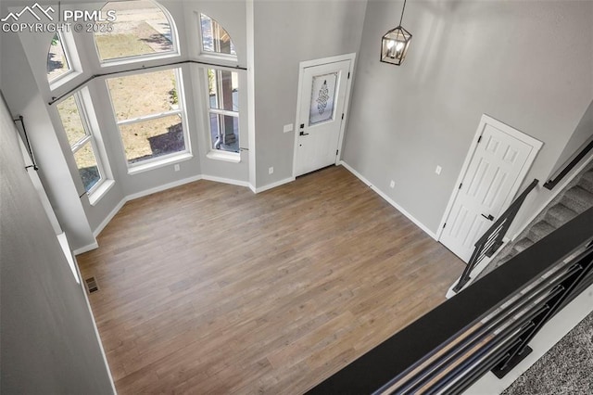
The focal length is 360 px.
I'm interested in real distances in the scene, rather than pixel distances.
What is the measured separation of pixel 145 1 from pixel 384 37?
3.06 meters

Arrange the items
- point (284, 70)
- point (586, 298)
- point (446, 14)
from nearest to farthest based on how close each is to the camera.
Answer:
point (586, 298)
point (446, 14)
point (284, 70)

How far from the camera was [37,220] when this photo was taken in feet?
6.49

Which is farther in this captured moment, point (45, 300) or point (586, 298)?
point (586, 298)

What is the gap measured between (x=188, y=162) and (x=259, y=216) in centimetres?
158

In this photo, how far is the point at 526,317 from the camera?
4.17 ft

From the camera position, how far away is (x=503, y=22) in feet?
12.9

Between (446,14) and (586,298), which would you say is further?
(446,14)

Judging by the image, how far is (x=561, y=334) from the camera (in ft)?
5.19

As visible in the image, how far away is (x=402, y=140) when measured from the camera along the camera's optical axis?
5598 millimetres

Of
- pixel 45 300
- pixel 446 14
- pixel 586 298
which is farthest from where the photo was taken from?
pixel 446 14

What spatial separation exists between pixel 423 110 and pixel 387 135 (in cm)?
80

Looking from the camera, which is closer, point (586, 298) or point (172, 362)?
point (586, 298)

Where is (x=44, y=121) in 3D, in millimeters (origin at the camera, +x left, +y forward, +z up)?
(2712, 3887, 811)

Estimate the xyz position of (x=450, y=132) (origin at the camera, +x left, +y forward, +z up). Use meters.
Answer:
(-2.07, 4.86, 0.88)

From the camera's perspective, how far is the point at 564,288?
51.9 inches

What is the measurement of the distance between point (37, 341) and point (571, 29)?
180 inches

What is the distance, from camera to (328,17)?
17.3 feet

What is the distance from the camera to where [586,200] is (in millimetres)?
3889

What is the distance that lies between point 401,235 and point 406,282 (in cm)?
91

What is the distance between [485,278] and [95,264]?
16.5ft

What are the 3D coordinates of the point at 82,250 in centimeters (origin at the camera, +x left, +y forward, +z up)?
(291, 491, -72)

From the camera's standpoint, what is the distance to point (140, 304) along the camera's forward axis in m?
4.36
